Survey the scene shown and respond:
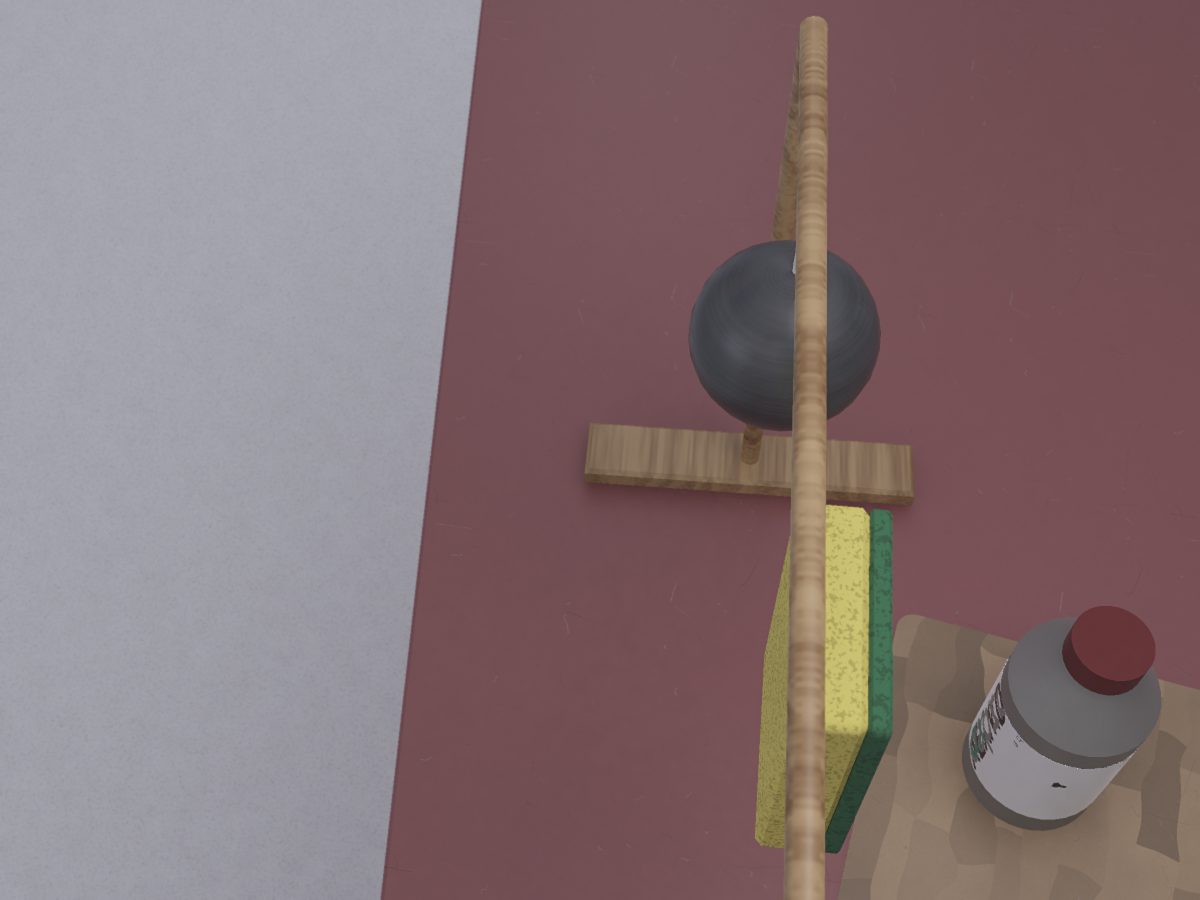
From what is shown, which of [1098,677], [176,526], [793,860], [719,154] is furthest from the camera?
[176,526]

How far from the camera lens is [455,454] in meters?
0.710

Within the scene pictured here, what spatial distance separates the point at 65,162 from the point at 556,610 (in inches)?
57.96

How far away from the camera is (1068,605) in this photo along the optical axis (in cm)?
66.2

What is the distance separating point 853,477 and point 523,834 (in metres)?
0.232

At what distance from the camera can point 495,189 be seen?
0.808 metres

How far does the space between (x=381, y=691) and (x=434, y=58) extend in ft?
3.126

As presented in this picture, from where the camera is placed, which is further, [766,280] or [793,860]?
[766,280]

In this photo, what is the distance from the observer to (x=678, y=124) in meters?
0.835

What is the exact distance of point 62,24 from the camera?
2.028 m

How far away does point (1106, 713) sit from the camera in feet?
1.712

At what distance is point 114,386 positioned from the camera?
1679 mm

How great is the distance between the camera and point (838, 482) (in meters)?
0.684

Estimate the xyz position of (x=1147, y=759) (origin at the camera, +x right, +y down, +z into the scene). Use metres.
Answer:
(0.240, 0.136, 0.620)

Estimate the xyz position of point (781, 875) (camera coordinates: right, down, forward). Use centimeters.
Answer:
(7.6, 17.9, 59.4)

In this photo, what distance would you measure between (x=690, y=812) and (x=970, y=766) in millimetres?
122

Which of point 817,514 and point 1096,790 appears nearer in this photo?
point 817,514
